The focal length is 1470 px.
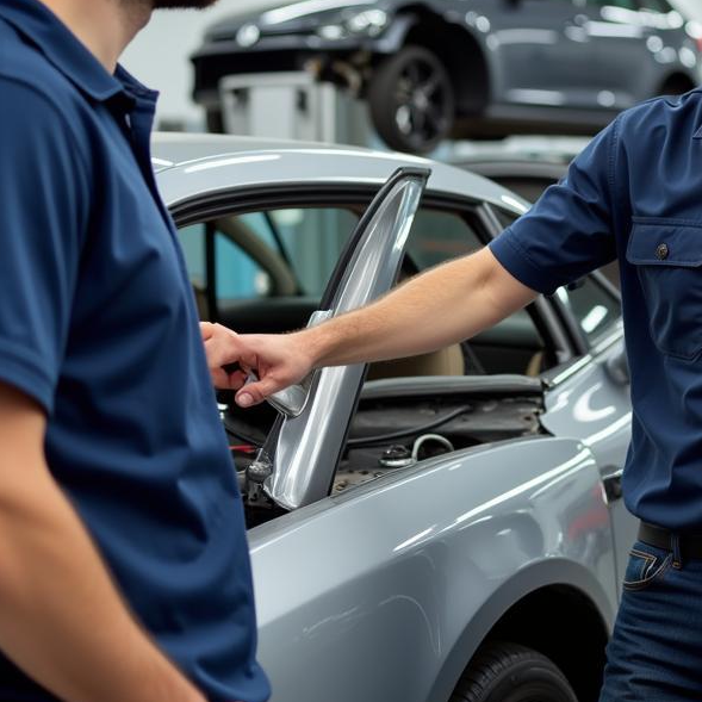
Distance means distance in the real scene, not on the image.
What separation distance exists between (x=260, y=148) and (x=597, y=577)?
39.9 inches

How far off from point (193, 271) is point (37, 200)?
524cm

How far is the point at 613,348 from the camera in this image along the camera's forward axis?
10.7 ft

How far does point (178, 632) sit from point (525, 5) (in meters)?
8.55

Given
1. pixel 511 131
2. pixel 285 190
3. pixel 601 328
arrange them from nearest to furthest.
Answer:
pixel 285 190
pixel 601 328
pixel 511 131

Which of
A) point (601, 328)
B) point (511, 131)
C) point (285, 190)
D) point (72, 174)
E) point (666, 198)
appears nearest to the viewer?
point (72, 174)

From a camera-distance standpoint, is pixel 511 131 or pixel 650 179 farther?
pixel 511 131

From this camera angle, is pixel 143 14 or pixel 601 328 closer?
pixel 143 14

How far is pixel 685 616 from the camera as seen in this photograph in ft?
6.78

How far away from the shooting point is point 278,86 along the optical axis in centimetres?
837

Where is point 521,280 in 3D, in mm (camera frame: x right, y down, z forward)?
(268, -110, 2302)

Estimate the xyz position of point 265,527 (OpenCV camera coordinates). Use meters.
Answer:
(-0.12, 0.25, 2.16)

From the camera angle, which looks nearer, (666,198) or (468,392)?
(666,198)

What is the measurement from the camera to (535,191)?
174 inches

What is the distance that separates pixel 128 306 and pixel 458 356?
2.18 m

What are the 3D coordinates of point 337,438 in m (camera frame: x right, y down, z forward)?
(-0.02, 0.13, 2.31)

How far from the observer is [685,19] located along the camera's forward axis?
36.0ft

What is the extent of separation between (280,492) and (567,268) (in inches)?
22.3

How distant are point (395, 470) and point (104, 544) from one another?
4.44 ft

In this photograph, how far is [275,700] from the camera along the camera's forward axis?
1.99 meters

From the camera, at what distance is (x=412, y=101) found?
28.6 ft

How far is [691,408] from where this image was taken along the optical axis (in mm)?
2073

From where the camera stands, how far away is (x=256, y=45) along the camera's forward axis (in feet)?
28.0
